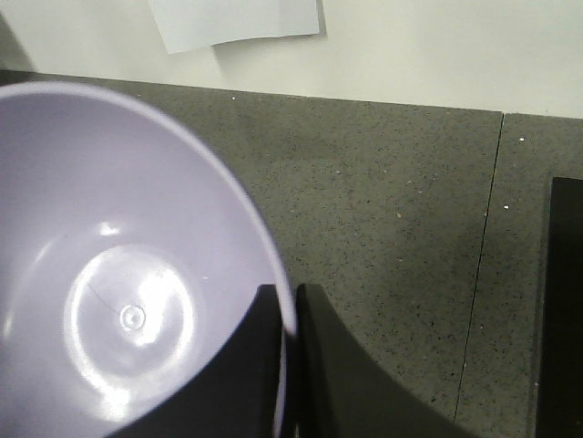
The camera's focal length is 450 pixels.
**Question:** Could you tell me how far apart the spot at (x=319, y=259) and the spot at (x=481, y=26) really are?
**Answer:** 32.3cm.

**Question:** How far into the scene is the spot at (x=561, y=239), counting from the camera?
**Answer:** 45.8cm.

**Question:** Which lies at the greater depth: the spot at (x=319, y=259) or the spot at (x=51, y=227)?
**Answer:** The spot at (x=319, y=259).

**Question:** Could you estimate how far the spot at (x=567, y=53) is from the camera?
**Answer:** 50.4cm.

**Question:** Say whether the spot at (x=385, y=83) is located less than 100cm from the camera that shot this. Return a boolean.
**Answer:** True

